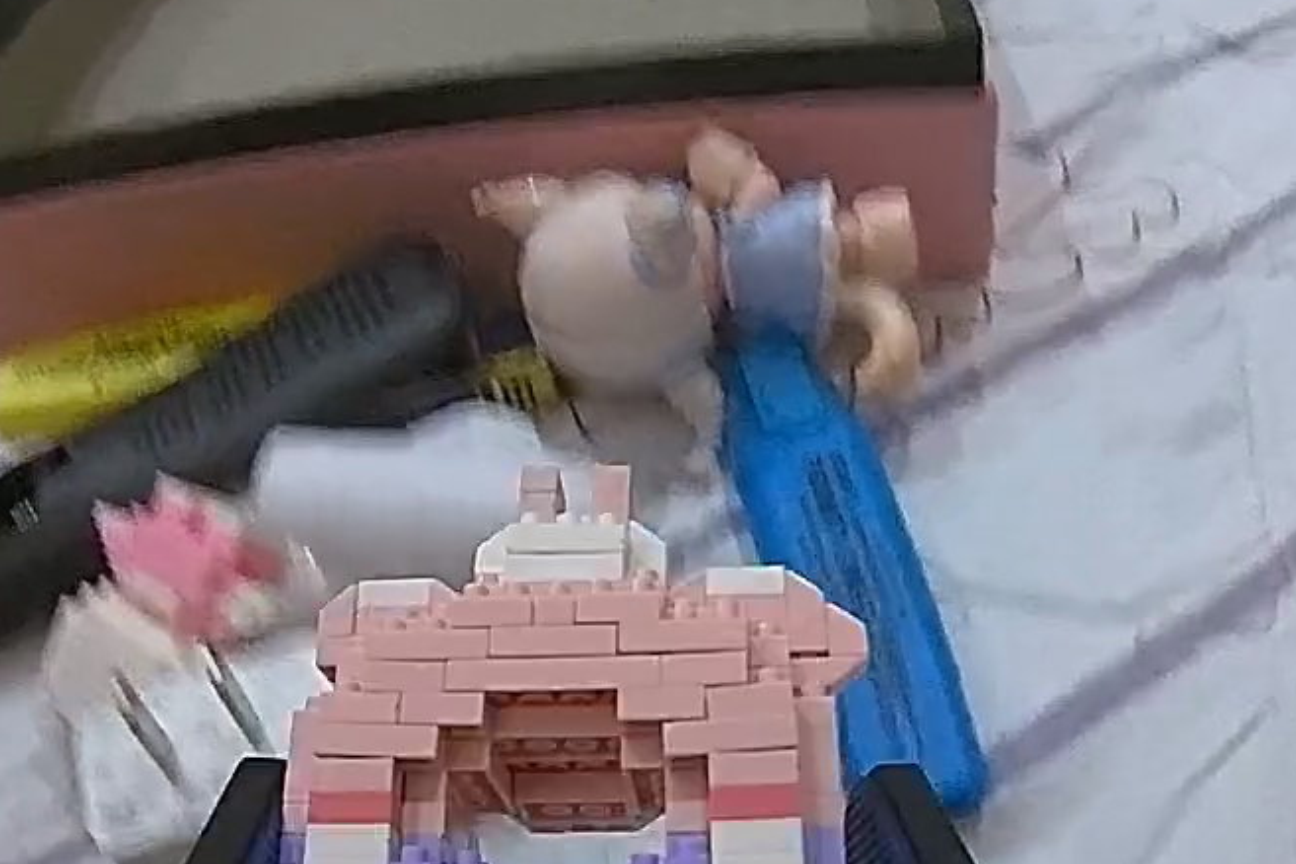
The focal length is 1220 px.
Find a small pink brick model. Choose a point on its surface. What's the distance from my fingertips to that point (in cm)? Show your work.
Where the fingertips would meet: pixel (583, 822), depth ≈ 12.9 cm
Small pink brick model: pixel (557, 697), depth ≈ 10.9 cm
Ahead = object depth - fingertip depth = 10.9 - 12.9 = -2.0 cm
Right of the fingertips ≈ -0.3 cm
Down from the fingertips ≈ -1.7 cm
Straight-line distance = sqrt(ahead^2 + right^2 + down^2) = sqrt((-2.0)^2 + (-0.3)^2 + (-1.7)^2) = 2.6 cm
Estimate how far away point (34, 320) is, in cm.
28.3
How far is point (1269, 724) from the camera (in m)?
0.172
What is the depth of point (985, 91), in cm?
21.9
